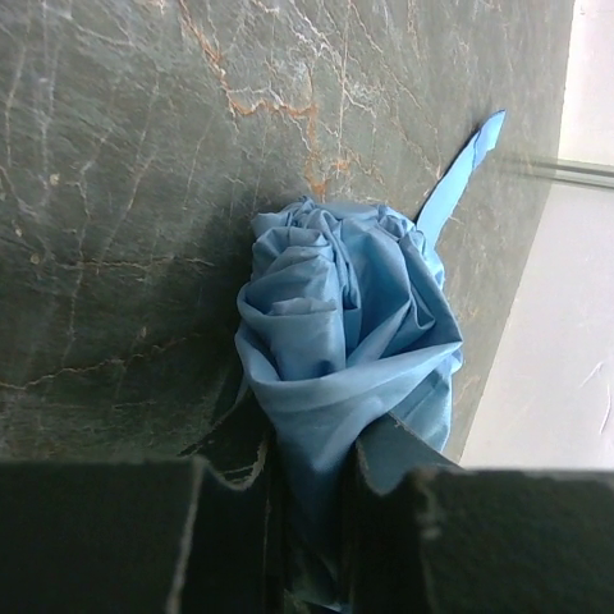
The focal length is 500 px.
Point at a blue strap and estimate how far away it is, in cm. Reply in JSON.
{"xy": [444, 198], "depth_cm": 29.7}
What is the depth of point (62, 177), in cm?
9.1
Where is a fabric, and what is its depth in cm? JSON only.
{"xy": [347, 339], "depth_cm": 11.4}
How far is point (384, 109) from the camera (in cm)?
19.7
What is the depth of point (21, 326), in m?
0.092
